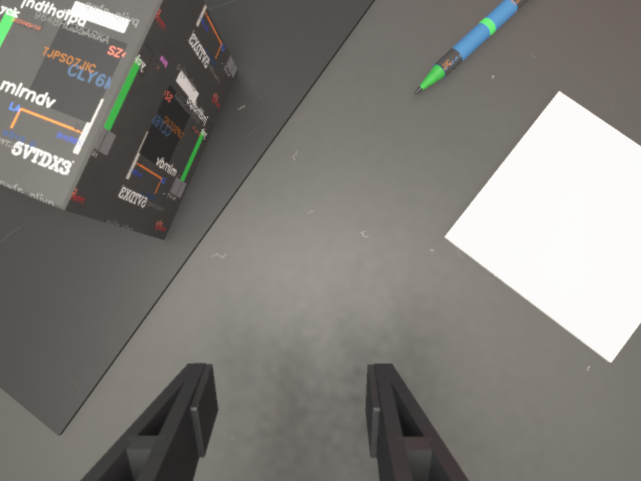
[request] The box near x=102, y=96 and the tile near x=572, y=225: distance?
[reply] 194 millimetres.
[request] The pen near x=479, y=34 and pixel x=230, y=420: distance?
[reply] 211 millimetres.
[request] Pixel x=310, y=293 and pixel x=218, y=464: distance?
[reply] 85 millimetres.
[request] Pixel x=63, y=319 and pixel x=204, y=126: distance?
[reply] 111 millimetres.
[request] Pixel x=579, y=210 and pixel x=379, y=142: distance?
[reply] 95 millimetres.
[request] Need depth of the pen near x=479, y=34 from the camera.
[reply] 205 millimetres.
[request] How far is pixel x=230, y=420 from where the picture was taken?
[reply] 199 millimetres.
